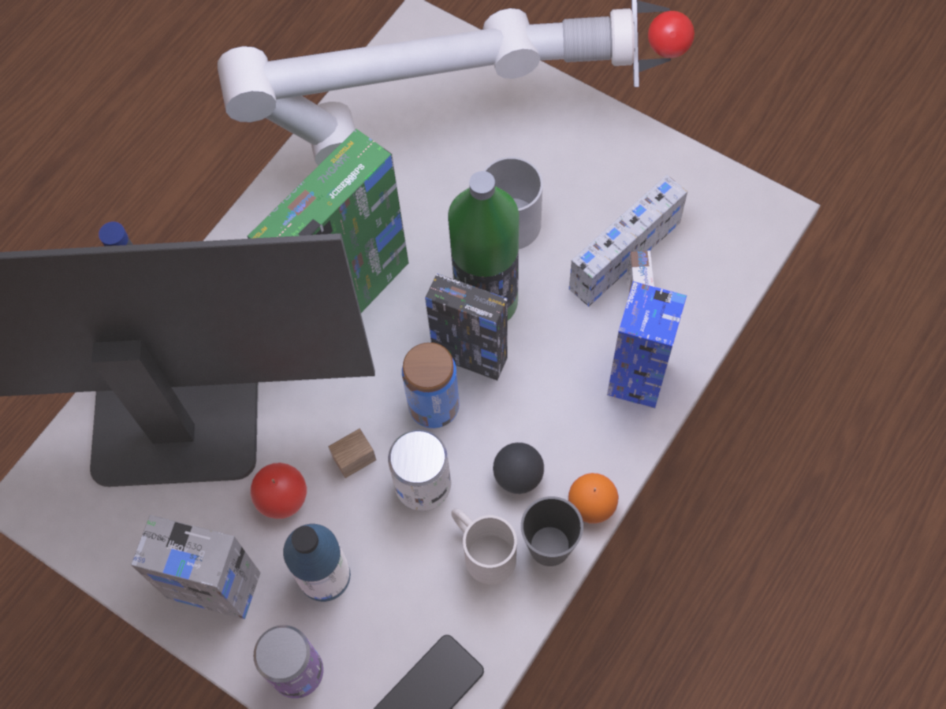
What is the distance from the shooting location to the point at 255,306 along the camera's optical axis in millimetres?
1392

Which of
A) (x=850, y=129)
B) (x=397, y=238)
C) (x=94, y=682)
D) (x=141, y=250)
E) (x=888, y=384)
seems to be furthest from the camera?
(x=850, y=129)

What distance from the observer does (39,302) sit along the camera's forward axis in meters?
1.358

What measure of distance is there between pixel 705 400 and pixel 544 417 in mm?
761

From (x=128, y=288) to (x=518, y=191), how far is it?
65.9cm

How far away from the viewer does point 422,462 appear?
1.562 m

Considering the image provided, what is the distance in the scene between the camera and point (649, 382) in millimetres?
1628

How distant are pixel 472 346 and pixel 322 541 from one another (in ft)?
1.089

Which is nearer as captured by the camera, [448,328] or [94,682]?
[448,328]

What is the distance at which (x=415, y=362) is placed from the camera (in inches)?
62.44

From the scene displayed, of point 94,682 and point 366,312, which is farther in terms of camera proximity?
point 94,682

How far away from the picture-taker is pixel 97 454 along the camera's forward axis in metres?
1.685

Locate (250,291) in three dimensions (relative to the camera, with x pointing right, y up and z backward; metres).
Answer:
(-0.238, 0.067, -1.359)

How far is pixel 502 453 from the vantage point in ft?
5.316

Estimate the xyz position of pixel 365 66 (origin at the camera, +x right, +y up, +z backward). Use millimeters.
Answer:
(-137, 368, -1621)

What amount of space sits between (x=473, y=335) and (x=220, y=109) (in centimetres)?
128.6

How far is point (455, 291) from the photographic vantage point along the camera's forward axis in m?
1.576
